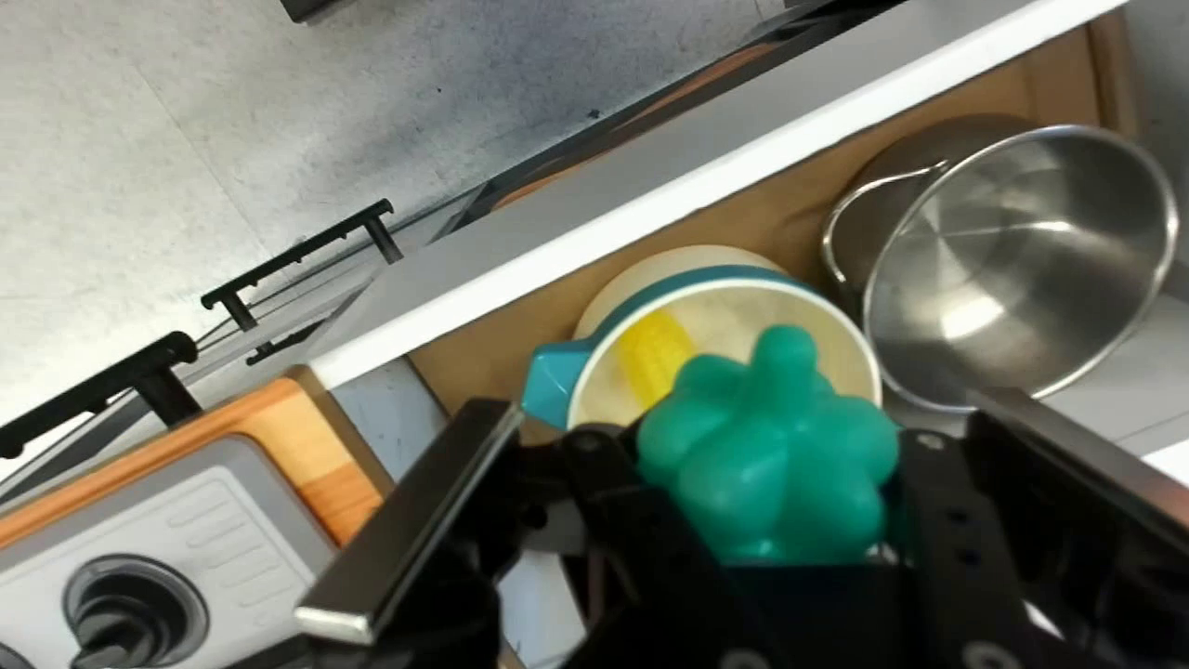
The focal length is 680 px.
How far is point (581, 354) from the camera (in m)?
0.261
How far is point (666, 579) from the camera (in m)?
0.081
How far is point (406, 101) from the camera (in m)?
0.733
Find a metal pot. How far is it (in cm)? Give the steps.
Location: (1000, 238)
Edges: (946, 121), (1075, 379)
Apparent size = sqrt((1075 - 946)^2 + (379 - 121)^2) = 288 px
Real size: about 12.3 cm
Depth = focal length * real size / apparent size = 680 * 12.3 / 288 = 29.0 cm
